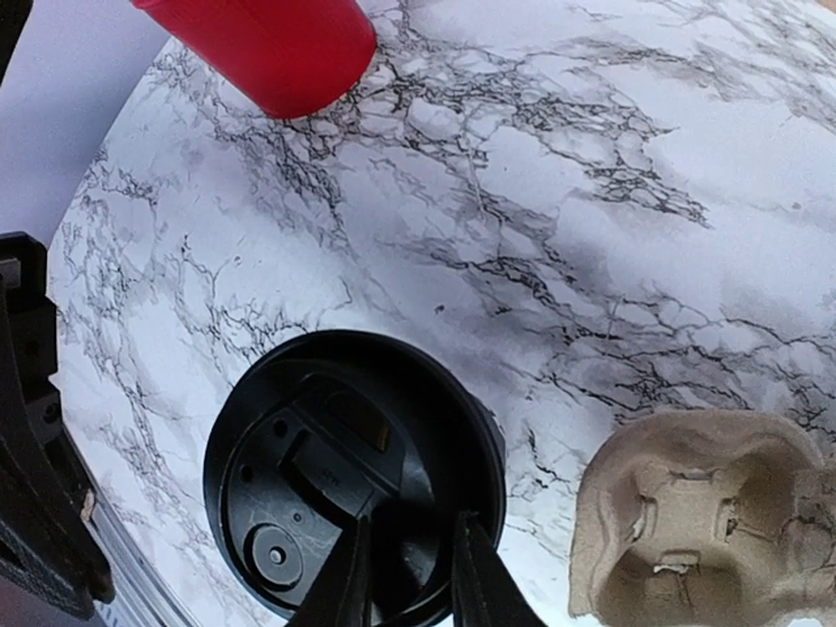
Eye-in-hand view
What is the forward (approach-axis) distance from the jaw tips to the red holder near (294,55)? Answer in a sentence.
That'd be 22.1 centimetres.

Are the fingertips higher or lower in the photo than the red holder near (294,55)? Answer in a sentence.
The fingertips are lower in the photo.

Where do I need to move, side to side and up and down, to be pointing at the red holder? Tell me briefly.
Just 6.9 centimetres to the left and 12.2 centimetres up.

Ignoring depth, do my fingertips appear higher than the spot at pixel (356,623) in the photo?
Yes.

